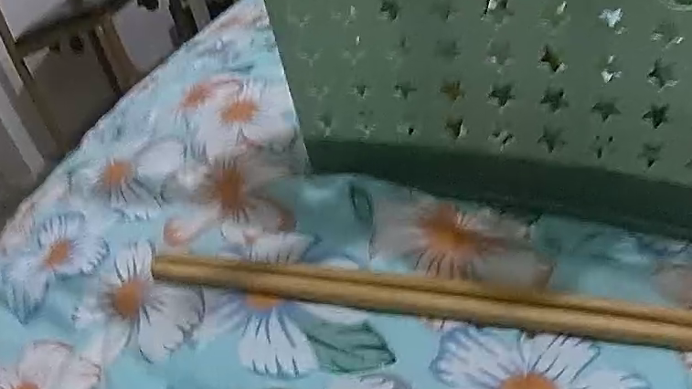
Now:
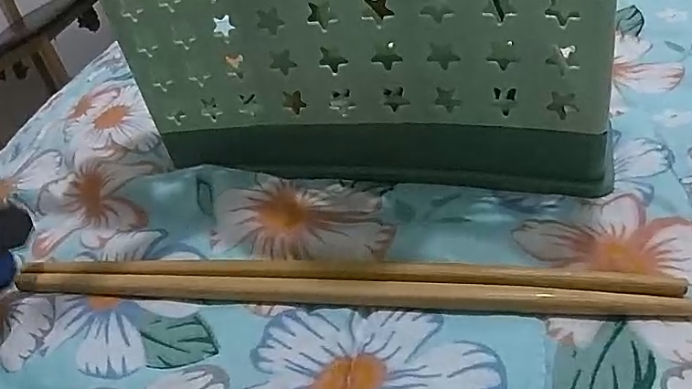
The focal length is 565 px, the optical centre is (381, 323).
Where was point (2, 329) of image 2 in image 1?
[137, 317]
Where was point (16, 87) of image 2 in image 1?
[71, 61]
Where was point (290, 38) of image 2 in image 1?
[464, 70]
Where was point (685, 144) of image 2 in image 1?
out of view
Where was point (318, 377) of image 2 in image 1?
out of view
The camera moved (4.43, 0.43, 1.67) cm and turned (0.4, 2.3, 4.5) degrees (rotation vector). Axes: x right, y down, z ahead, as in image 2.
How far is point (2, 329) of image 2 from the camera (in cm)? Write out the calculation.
In image 1: (137, 317)
Lens distortion: too large to triangulate
Depth ≈ 18.1 cm
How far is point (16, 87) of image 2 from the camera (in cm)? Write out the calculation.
In image 1: (71, 61)
Lens distortion: too large to triangulate
Depth ≈ 135.1 cm
